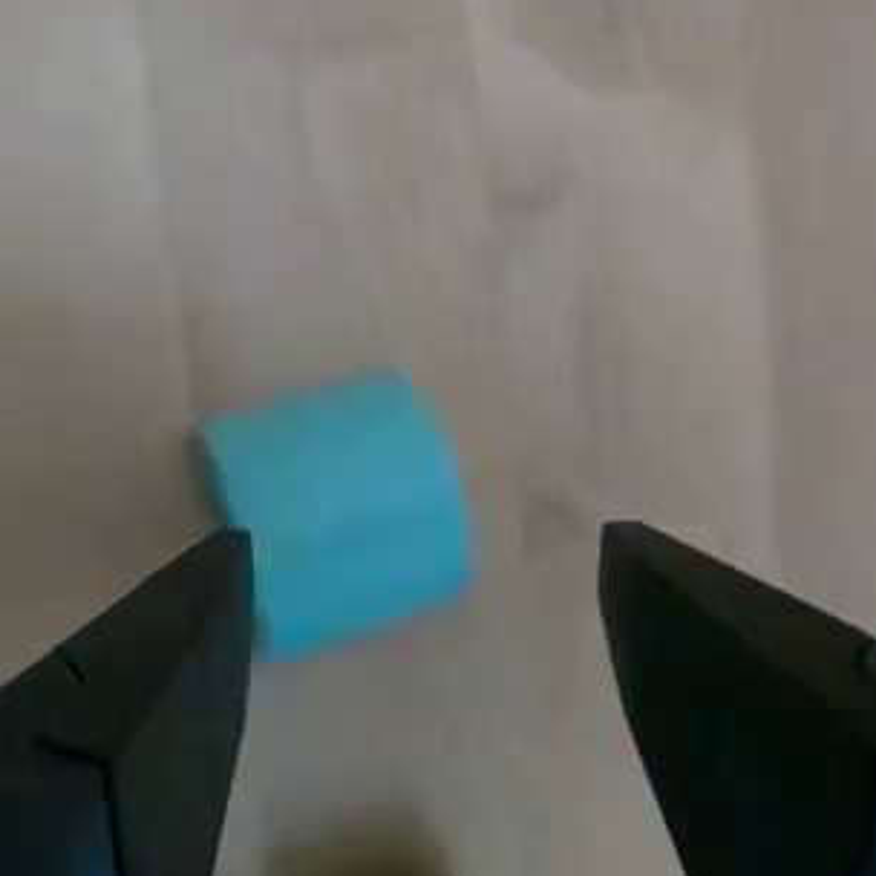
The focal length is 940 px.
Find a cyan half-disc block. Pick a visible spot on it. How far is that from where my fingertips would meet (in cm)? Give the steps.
Where the fingertips would meet: pixel (413, 564), depth: about 10.9 cm
Cyan half-disc block: pixel (329, 459), depth: about 12.4 cm
Ahead = object depth - fingertip depth = 12.4 - 10.9 = 1.5 cm
Right of the fingertips: about -1.0 cm
Down from the fingertips: about -1.1 cm
Straight-line distance = sqrt(ahead^2 + right^2 + down^2) = sqrt(1.5^2 + (-1.0)^2 + (-1.1)^2) = 2.1 cm
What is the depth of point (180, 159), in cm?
12.9
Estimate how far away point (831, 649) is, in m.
0.073
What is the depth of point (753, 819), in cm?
6.8
